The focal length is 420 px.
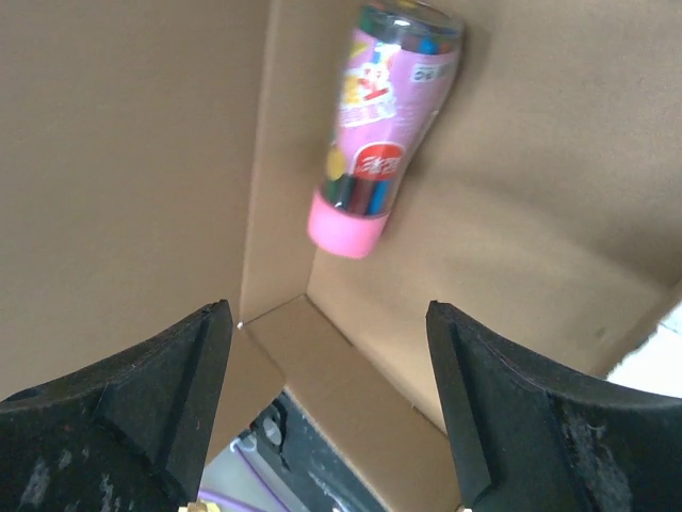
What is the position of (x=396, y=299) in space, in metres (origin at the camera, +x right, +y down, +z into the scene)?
(0.033, 0.025, 0.265)

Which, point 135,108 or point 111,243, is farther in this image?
point 111,243

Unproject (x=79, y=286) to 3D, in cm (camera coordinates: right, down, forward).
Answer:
(-11.3, 1.2, 17.7)

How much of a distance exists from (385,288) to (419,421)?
0.300 feet

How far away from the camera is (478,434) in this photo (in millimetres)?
101

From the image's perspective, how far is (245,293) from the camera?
27.5 cm

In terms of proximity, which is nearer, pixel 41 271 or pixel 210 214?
pixel 41 271

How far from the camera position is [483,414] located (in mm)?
99

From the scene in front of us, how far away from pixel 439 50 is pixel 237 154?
0.330 ft

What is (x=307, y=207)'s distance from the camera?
264 mm

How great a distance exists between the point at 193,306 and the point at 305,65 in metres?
0.14

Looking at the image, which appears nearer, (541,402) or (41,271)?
(541,402)

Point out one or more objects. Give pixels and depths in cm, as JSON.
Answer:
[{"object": "box", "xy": [501, 256], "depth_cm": 20.6}]

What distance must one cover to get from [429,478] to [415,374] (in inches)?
2.41

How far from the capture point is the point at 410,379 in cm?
27.8

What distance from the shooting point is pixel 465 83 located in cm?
19.4

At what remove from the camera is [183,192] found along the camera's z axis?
0.19m

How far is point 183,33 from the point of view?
14.6 centimetres
